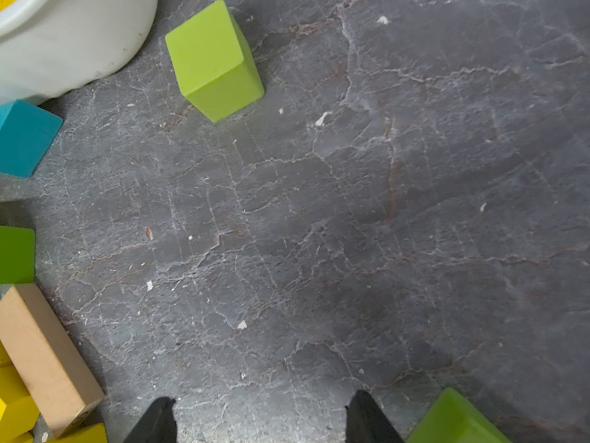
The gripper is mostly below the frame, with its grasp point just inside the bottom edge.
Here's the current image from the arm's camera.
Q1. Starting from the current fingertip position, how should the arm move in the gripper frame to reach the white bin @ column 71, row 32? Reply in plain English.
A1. Relative to the jaws and in their own frame, the white bin @ column 71, row 32 is 3.3 in to the left, 3.6 in up and 4.2 in forward.

